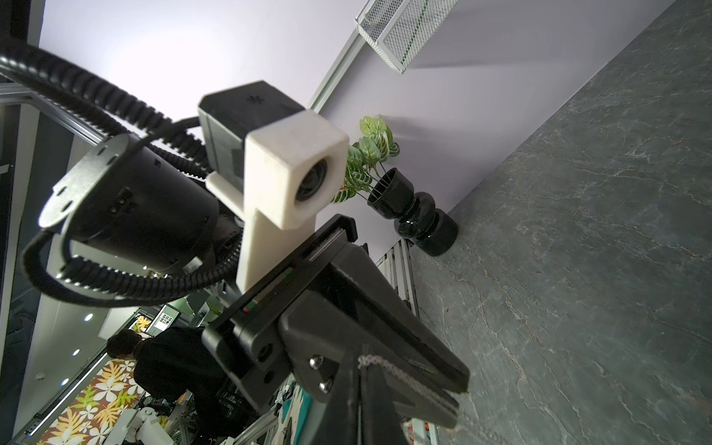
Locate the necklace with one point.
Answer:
(405, 378)

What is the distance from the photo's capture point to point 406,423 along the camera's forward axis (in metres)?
0.062

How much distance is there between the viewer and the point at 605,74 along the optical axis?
0.446 m

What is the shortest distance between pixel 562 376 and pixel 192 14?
793 millimetres

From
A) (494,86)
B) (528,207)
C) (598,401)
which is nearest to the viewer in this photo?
(598,401)

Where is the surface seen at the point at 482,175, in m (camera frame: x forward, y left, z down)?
(0.614, -0.304, -0.106)

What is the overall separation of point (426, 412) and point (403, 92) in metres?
0.554

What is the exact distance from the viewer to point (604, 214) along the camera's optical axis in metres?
0.318

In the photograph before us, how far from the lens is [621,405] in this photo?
0.221 metres

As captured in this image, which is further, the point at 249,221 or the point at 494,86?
the point at 494,86

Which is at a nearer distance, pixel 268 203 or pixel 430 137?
pixel 268 203

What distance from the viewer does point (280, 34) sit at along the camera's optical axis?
50.9 cm

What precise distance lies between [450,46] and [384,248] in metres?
0.471

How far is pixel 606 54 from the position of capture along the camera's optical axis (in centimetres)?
48.6

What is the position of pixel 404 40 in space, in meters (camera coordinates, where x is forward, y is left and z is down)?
(0.384, -0.073, -0.256)

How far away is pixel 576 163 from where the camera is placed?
15.44 inches

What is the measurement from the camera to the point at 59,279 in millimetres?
115

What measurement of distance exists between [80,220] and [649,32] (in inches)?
29.23
